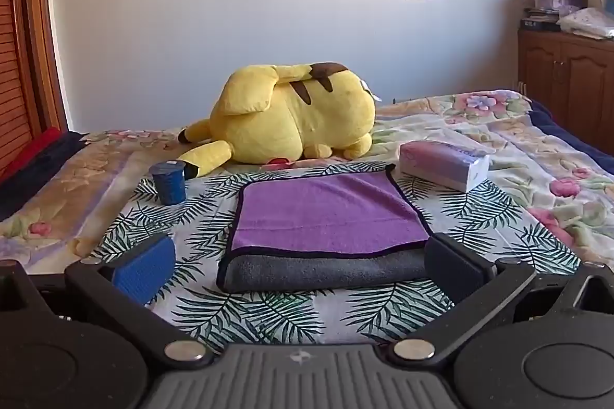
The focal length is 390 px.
> With respect to the picture, does the folded towel at (x=325, y=219) head down or up to reach the yellow plush toy?
Up
> Which way sideways should the leaf-print cloth at (x=205, y=219) move so that it sits halfway across the photo horizontally?
Right
> in the frame, does the yellow plush toy sit left or right of the small blue cup?
Right
> What horizontal direction, left or right, takes the leaf-print cloth at (x=205, y=219) to the folded towel at (x=325, y=219) in this picture?
Right
